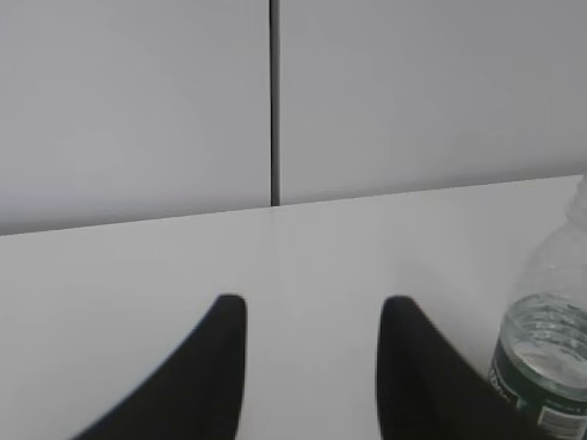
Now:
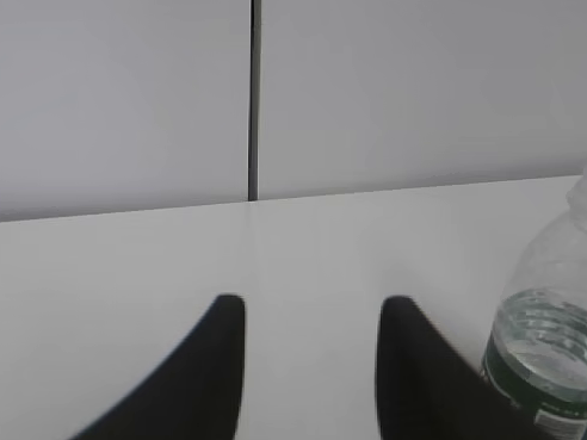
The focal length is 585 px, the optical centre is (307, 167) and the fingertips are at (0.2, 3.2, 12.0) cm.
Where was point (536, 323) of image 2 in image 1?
[543, 325]
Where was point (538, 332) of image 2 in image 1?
[546, 332]
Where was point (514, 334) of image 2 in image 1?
[520, 336]
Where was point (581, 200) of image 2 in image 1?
[578, 216]
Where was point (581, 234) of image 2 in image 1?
[580, 245]
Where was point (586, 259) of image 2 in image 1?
[585, 266]
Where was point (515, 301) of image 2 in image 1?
[522, 304]
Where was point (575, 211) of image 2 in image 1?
[573, 225]
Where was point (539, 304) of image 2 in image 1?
[546, 307]
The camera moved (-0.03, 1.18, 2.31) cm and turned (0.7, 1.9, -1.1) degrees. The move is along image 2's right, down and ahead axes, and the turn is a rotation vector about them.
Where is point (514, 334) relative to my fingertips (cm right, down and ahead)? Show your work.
Same point in image 1: (520, 336)
Lens distortion: small
Corrected for the turn = (520, 336) rotated by (-0.7, -1.9, 1.1) degrees = (496, 346)
Parallax in x = 496 - 514 = -18 px
Pixels from centre = 496 - 307 = 189 px
Depth = (focal length × move right - pixels from centre × move ahead) / parallax = (585 × (-0.03) - 189 × 2.31) / (-18) = (-17.55 - 436.59) / (-18) = -454.14 / (-18) = 25.2 cm
Right of the camera = (x - centre x) × depth / focal length = (514 - 307) × 25.2 / 585 = 8.9 cm
Down from the camera = (y - centre y) × depth / focal length = (334 - 167) × 25.2 / 585 = 7.2 cm
Offset = (right, down, depth) - fingertips = (8.9, 7.2, 25.2) - (0.2, 3.2, 12.0) = (8.7, 4.0, 13.2) cm
Between the fingers? no
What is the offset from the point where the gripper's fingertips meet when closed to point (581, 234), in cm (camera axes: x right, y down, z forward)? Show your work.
Same point in image 1: (580, 245)
Lens distortion: small
Corrected for the turn = (580, 245) rotated by (-0.7, -1.9, 1.1) degrees = (556, 256)
Parallax in x = 556 - 581 = -25 px
Pixels from centre = 556 - 307 = 249 px
Depth = (focal length × move right - pixels from centre × move ahead) / parallax = (585 × (-0.03) - 249 × 2.31) / (-25) = (-17.55 - 575.19) / (-25) = -592.74 / (-25) = 23.7 cm
Right of the camera = (x - centre x) × depth / focal length = (581 - 307) × 23.7 / 585 = 11.1 cm
Down from the camera = (y - centre y) × depth / focal length = (234 - 167) × 23.7 / 585 = 2.7 cm
Offset = (right, down, depth) - fingertips = (11.1, 2.7, 23.7) - (0.2, 3.2, 12.0) = (10.9, -0.5, 11.7) cm
Between the fingers? no
